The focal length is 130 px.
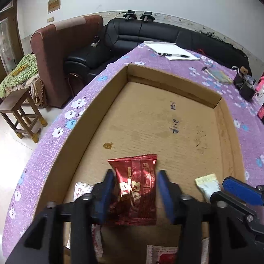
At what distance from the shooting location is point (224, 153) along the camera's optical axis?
0.151 metres

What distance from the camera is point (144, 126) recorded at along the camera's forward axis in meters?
0.173

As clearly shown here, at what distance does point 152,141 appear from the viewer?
160mm

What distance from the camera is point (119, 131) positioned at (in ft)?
0.546

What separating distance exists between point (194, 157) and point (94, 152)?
130 mm

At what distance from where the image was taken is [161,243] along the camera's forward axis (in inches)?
3.41

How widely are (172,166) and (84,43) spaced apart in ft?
4.844

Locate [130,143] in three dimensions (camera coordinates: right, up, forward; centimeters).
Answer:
(-0.2, -1.4, 15.6)

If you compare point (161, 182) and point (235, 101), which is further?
point (235, 101)

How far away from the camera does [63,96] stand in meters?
1.178

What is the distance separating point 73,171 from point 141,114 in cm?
12.4

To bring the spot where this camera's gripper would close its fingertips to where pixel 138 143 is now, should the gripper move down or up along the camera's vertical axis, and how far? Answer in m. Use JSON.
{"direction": "up", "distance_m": 0.029}

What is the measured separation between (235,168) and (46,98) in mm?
1513

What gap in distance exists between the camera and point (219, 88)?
29.1cm

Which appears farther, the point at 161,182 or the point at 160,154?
the point at 160,154

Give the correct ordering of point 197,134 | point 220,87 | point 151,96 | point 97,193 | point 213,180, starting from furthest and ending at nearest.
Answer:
point 220,87
point 151,96
point 197,134
point 213,180
point 97,193

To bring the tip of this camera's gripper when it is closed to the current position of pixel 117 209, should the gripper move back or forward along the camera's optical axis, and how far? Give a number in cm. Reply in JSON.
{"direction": "back", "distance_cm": 3.1}

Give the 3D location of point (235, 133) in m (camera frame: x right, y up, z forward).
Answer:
(0.157, 0.001, 0.140)

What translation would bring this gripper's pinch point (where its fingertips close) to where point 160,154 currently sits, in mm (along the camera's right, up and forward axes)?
(32, 15, 21)

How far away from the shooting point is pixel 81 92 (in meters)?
0.212

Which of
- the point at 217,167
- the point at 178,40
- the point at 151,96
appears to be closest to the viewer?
the point at 217,167

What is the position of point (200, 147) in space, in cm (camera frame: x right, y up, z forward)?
(9.9, -2.0, 16.0)

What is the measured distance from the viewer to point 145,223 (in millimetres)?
94

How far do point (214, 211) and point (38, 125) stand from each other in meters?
1.492

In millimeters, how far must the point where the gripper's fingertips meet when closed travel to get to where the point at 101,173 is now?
38

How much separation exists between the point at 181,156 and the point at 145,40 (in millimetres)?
1371

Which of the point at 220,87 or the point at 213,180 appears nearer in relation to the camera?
the point at 213,180
